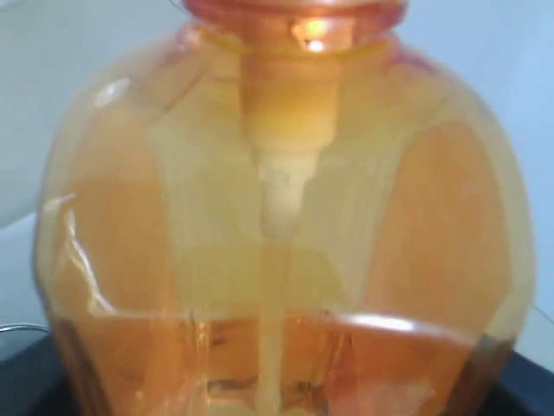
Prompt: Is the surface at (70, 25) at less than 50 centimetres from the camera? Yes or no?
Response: No.

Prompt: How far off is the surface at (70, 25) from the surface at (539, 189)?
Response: Approx. 83.6 centimetres.

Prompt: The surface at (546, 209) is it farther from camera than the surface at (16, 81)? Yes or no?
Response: No.

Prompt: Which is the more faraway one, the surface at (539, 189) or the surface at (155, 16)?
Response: The surface at (155, 16).

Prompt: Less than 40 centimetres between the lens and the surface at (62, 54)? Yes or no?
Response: No.

